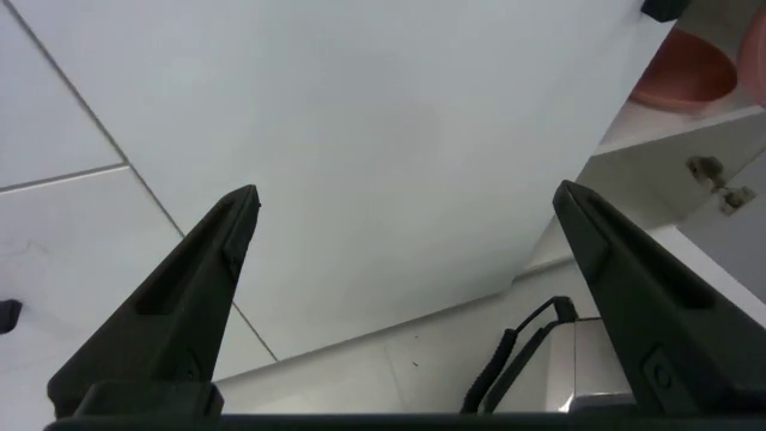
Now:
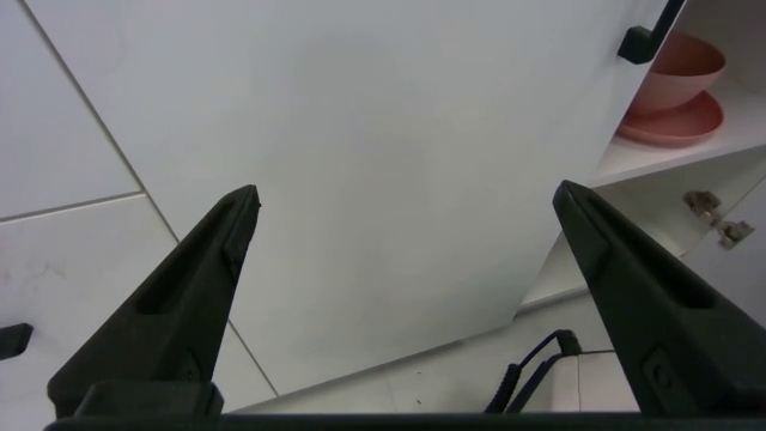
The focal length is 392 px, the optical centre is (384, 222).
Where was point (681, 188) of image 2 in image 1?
[684, 153]
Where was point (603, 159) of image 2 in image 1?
[611, 125]
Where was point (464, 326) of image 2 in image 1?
[462, 293]
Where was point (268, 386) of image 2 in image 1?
[268, 352]
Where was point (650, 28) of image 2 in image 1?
out of view
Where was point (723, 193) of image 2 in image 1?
[726, 159]
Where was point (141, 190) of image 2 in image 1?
[124, 163]
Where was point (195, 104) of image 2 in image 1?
[178, 68]
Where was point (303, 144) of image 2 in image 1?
[298, 112]
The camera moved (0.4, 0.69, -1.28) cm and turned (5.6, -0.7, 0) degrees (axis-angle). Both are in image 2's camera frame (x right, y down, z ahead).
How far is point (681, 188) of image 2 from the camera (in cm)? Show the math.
In image 1: (684, 153)
Lens distortion: small
With the camera's turn undone = (684, 153) rotated by (-5.6, 0.7, 0) degrees = (688, 191)
Disparity in x = 688 - 681 = 7 px, too small to triangulate
Depth ≈ 67.6 cm
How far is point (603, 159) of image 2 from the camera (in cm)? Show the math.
In image 1: (611, 125)
Lens distortion: small
With the camera's turn undone = (611, 125) rotated by (-5.6, 0.7, 0) degrees = (613, 164)
Disparity in x = 613 - 603 = 10 px
Pixels from centre = 613 - 384 = 229 px
Depth = (focal length * move right - pixels from centre * move ahead) / disparity = (392 * 0.4 - 229 * (-1.28)) / 10 = (156.8 - (-293.12)) / 10 = 449.92 / 10 = 45.0 cm
